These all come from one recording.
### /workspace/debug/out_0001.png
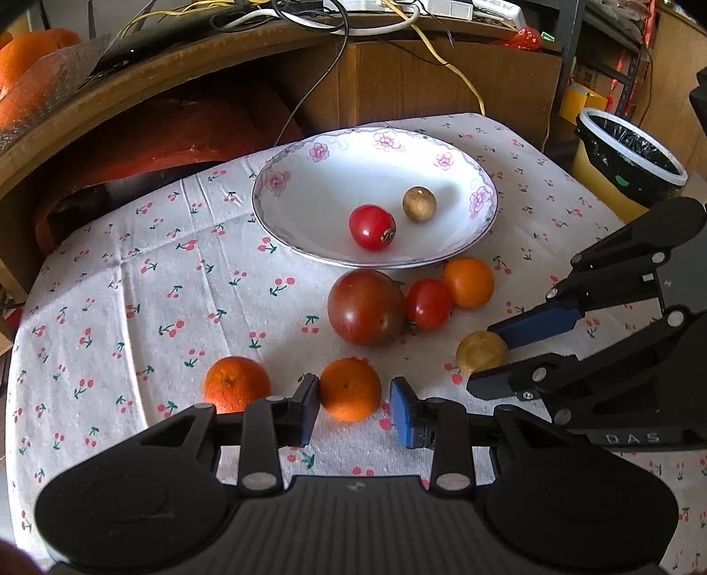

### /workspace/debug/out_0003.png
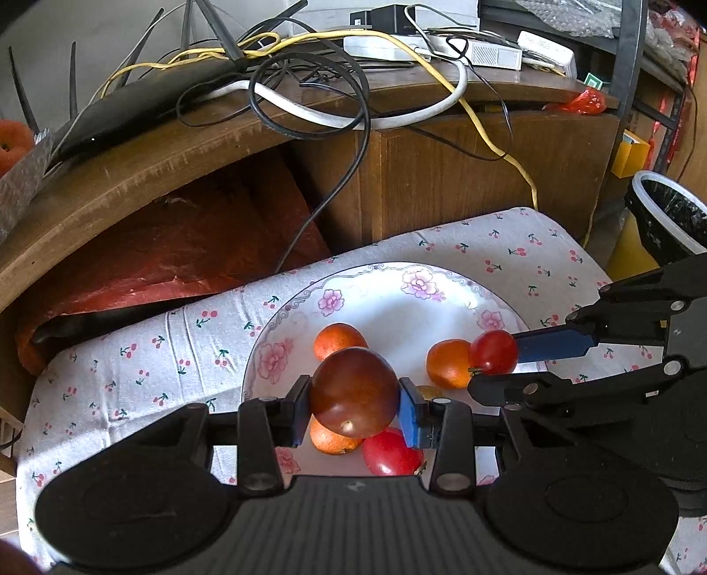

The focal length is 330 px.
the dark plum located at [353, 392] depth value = 133 mm
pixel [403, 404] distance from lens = 132 mm
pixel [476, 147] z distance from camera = 256 mm
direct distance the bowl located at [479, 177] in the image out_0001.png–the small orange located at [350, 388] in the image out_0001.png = 198 mm
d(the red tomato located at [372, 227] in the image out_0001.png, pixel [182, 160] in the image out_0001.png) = 213 mm
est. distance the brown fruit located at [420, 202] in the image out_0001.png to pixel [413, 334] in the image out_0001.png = 96 mm
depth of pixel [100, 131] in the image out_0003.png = 182 mm
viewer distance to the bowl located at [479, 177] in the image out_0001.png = 238 mm
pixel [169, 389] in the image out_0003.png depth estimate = 212 mm
